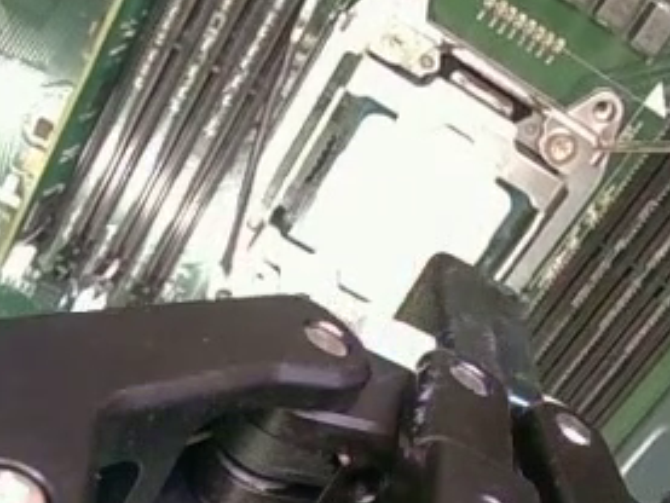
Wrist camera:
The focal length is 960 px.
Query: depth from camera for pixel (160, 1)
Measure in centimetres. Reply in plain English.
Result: The range from the camera to pixel (160, 1) is 23.7 centimetres.
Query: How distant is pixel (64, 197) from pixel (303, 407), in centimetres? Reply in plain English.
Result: The direct distance between pixel (303, 407) and pixel (64, 197) works out to 16.3 centimetres.
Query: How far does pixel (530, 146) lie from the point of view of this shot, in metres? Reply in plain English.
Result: The range from the camera to pixel (530, 146) is 0.242 metres.
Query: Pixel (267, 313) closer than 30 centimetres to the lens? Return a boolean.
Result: True
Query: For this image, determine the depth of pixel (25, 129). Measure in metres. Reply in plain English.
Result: Along the camera's viewing axis, pixel (25, 129) is 0.254 metres out.
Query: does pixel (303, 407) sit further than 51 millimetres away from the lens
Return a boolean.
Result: True
